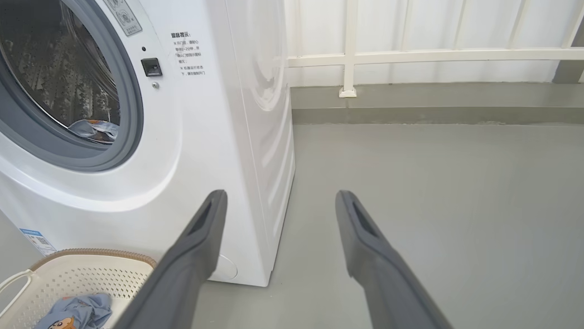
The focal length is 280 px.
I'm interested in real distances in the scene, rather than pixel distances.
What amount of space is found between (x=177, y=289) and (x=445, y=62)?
4.332ft

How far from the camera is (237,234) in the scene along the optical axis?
0.45m

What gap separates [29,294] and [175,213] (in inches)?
12.72

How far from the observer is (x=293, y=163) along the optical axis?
796 mm

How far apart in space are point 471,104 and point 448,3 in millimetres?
357

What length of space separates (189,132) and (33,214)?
0.45 m

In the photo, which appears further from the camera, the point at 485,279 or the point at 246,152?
the point at 485,279

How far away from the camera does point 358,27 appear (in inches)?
40.11

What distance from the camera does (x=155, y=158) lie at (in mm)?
394

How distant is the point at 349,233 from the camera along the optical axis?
9.2 centimetres

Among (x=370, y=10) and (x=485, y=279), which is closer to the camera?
(x=485, y=279)

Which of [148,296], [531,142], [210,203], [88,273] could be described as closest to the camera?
[148,296]

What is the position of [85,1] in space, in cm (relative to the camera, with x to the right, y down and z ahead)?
(-22.7, -17.9, 27.2)

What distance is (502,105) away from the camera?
98.6 cm

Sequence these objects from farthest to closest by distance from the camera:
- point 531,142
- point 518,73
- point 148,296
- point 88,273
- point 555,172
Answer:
point 518,73 → point 531,142 → point 555,172 → point 88,273 → point 148,296

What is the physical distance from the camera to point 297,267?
0.59 m

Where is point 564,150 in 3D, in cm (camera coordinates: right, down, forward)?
(81.9, -4.2, 85.7)

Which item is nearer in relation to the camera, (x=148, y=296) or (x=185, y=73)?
(x=148, y=296)

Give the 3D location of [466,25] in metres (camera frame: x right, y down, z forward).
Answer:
(0.608, -0.485, 0.976)

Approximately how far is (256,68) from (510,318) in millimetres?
593

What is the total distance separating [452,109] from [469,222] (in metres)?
0.51

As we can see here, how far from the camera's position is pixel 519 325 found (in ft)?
1.57

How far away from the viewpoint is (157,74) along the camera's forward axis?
1.024ft
